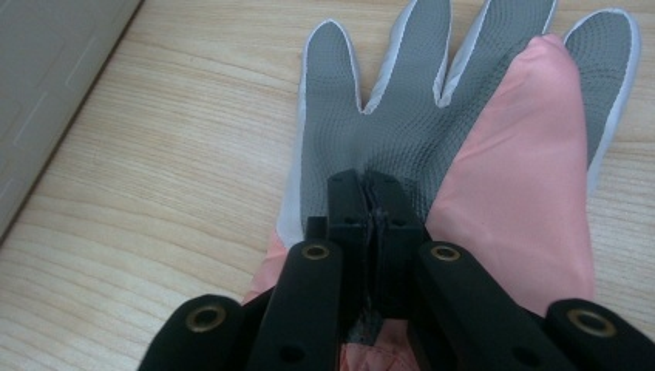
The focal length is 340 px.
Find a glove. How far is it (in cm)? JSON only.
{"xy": [490, 135], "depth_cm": 9.7}
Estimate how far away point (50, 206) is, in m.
0.165
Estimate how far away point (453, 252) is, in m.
0.072
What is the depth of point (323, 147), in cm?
11.8
